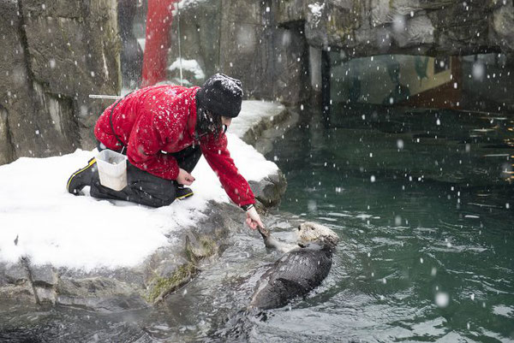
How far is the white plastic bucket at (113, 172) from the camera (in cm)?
402.7
